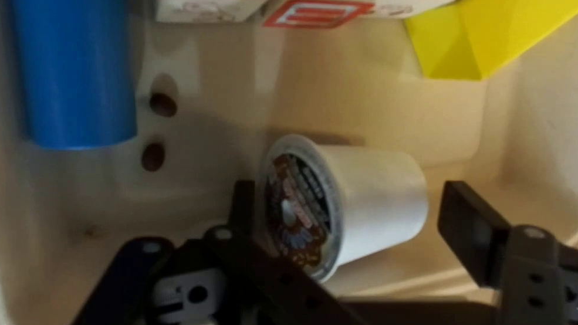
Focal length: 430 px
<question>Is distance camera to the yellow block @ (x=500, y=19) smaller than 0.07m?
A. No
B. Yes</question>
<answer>A.</answer>
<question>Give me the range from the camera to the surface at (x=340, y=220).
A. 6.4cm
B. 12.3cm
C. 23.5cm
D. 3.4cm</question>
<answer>B.</answer>
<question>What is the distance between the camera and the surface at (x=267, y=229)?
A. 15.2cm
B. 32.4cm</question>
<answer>A.</answer>
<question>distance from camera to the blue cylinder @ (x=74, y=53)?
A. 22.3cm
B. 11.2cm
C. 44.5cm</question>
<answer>B.</answer>
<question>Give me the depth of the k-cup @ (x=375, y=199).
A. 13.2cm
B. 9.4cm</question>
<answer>A.</answer>
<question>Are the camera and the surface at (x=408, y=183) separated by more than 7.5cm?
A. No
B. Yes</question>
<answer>B.</answer>
